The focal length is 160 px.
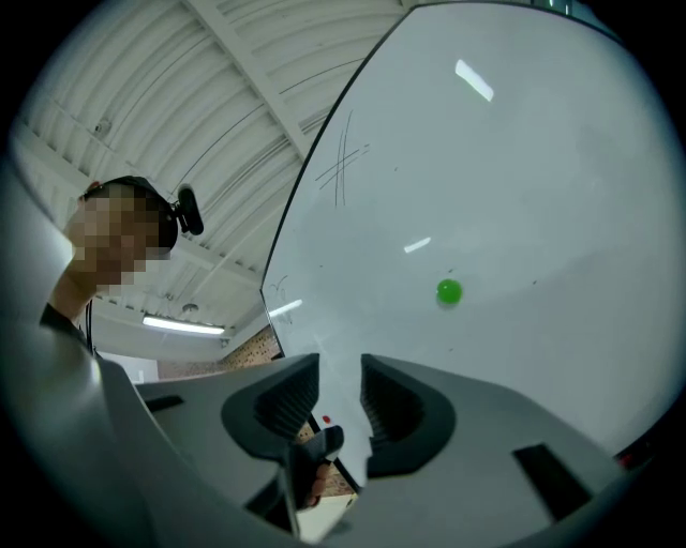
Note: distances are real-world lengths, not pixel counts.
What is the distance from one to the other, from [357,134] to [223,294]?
104.73 inches

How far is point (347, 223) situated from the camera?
299mm

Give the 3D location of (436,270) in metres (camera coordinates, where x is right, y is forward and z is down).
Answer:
(0.122, 0.192, -0.001)

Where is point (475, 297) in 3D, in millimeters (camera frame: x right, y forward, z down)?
(157, 158, 31)

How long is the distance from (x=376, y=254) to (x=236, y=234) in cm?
189.7

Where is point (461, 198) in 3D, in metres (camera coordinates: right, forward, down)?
(0.147, 0.164, -0.090)

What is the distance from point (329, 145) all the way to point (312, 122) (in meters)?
1.367

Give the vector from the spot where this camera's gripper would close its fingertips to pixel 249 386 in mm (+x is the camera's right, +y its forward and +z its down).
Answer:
(-30, -56, -7)

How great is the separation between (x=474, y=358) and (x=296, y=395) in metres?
0.210

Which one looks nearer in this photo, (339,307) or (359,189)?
(359,189)

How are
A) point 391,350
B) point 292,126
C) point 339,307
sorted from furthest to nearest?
point 292,126
point 339,307
point 391,350

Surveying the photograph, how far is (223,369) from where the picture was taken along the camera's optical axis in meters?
2.611

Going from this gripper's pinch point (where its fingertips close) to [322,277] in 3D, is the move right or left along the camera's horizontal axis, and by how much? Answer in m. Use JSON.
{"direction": "left", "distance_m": 0.040}

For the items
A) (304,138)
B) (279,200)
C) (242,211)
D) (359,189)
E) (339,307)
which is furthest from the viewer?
(279,200)

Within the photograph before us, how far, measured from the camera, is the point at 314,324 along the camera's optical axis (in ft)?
1.279

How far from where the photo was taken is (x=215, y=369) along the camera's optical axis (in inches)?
104.90

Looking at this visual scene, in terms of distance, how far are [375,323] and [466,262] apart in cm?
16.6

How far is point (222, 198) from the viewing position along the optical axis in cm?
125.3

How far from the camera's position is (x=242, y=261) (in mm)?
1953

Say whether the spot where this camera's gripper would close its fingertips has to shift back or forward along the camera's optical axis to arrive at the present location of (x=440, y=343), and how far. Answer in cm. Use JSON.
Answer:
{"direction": "forward", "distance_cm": 8.1}

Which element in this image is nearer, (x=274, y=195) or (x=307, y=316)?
(x=307, y=316)

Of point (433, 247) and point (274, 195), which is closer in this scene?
point (433, 247)

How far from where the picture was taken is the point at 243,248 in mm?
1819

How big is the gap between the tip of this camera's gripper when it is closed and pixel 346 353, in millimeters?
237

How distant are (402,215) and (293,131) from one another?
55.88 inches

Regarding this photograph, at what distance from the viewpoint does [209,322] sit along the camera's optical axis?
7.639 ft

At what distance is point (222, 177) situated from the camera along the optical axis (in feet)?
3.663
